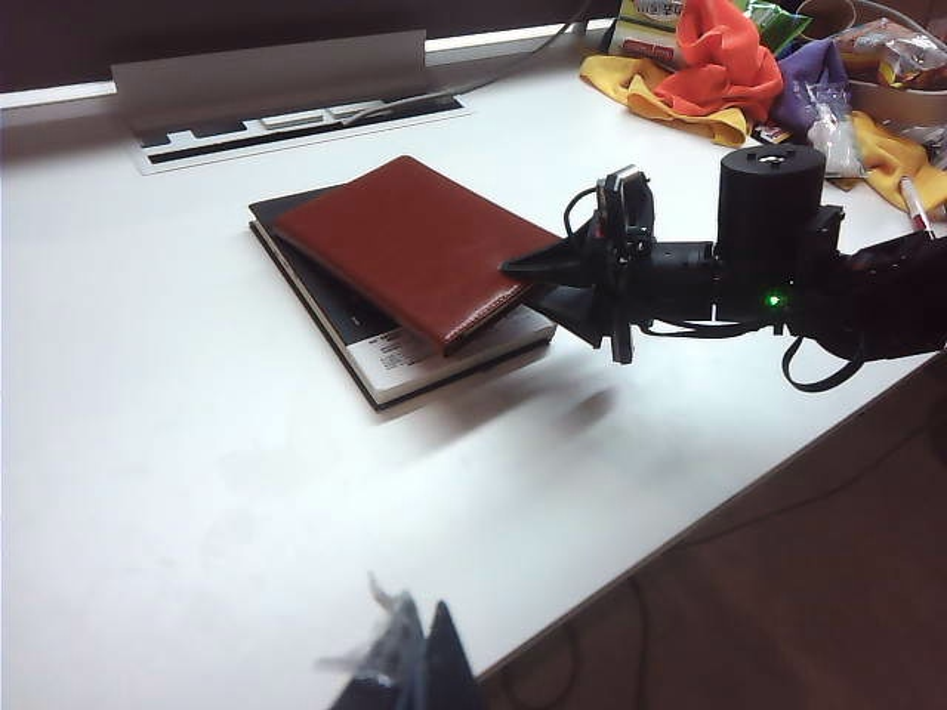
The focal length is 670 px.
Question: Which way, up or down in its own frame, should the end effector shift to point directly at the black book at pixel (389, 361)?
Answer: down

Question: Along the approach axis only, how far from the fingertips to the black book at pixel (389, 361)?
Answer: roughly 0.385 m

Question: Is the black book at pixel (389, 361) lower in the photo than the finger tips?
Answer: no

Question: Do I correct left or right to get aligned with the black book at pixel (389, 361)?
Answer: left

